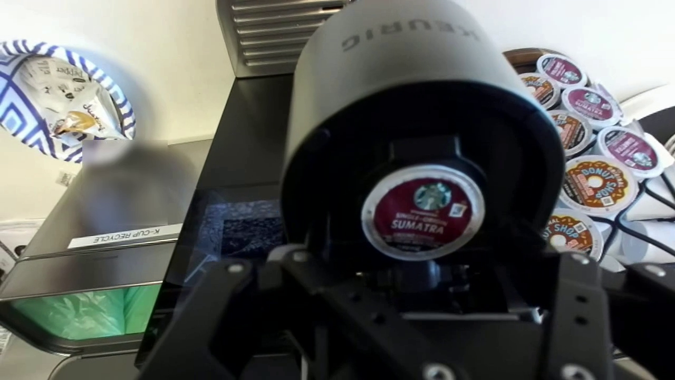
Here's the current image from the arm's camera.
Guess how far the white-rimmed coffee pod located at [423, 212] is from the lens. 15.8 centimetres
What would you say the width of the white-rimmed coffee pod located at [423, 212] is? 5.1 centimetres
